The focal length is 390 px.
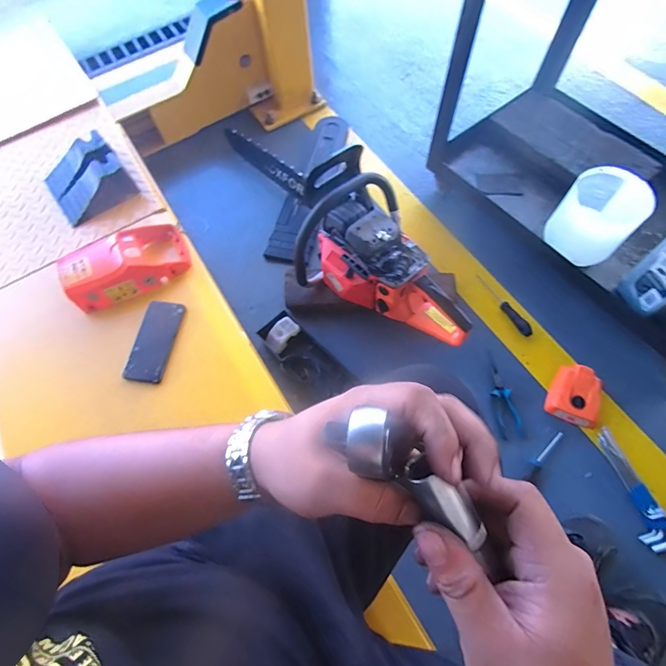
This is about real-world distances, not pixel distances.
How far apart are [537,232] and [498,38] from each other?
0.79 metres

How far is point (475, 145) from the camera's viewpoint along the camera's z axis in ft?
3.51

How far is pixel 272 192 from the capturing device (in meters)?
1.15

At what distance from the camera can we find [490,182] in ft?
3.43

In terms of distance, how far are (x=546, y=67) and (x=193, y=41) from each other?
0.94m

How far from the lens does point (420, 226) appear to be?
1.08 metres

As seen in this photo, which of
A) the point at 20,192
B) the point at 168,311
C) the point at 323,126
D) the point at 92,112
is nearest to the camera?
the point at 168,311

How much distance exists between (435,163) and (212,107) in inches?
27.81

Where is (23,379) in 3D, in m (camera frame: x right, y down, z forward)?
(-0.693, 0.103, 0.879)

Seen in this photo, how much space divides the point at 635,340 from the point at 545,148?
1.800ft

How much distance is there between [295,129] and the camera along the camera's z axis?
1247 mm

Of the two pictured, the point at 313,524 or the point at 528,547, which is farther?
the point at 313,524

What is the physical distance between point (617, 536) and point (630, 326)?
466mm

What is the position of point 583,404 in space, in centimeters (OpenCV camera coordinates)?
(52.9, 15.2, 83.1)

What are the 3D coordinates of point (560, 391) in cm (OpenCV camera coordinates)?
(49.1, 12.6, 84.9)

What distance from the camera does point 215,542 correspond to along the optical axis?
17.49 inches

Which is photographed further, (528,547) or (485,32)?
(485,32)

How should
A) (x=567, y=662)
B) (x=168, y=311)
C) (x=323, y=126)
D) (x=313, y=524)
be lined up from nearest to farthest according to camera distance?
(x=567, y=662) < (x=313, y=524) < (x=168, y=311) < (x=323, y=126)

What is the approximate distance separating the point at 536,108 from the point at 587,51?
41.3 cm

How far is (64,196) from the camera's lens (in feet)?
3.03

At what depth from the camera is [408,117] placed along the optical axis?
121.5 cm

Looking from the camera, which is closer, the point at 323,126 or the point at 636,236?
the point at 636,236

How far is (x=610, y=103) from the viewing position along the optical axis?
3.960ft
